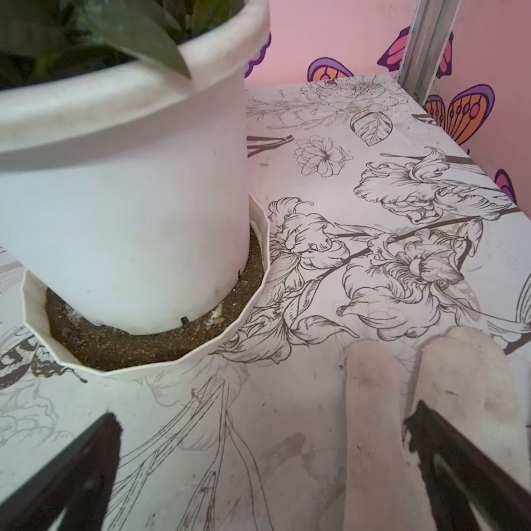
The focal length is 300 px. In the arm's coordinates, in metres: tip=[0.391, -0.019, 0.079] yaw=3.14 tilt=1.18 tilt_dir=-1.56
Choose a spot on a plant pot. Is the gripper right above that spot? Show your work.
Plant pot: at (106, 220)
Going straight down, the gripper lands at: (269, 467)
Error right in the image ~ -0.056 m
Error up in the image ~ 0.058 m
Image right, in the arm's axes = (cos(yaw), sin(yaw)) = (cos(3.14), sin(3.14)) = (-1.000, 0.002)
Image up, in the arm's axes = (-sin(yaw), cos(yaw)) = (-0.002, -1.000)
Move = error right * image right + error up * image up = -0.056 * (-1.000, 0.002) + 0.058 * (-0.002, -1.000) = (0.056, -0.058) m
Target = tip + move = (0.391, -0.019) + (0.056, -0.058) = (0.447, -0.077) m
Distance to move = sqrt(0.056**2 + (-0.058)**2) = 0.081 m
Lined up (within 0.02 m)? 0.081 >= 0.02, so no
